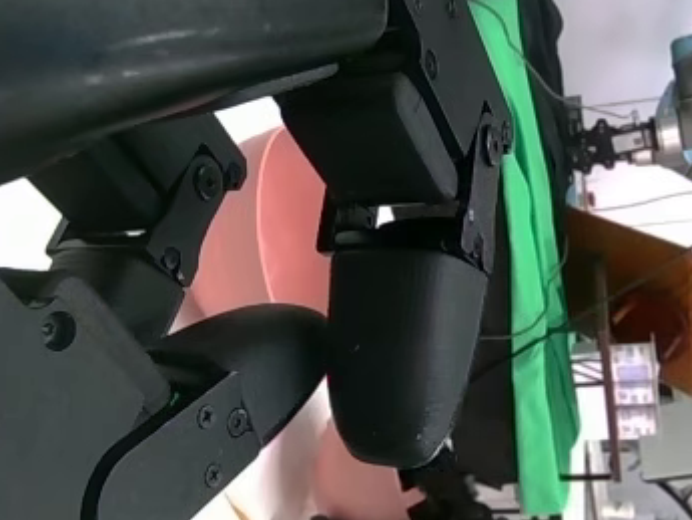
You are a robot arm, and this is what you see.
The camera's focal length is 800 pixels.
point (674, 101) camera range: 1.361 m
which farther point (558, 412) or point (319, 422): Point (558, 412)
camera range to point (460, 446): 1.137 m
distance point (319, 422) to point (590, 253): 0.865 m
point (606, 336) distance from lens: 1.072 m
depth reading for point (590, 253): 1.283 m
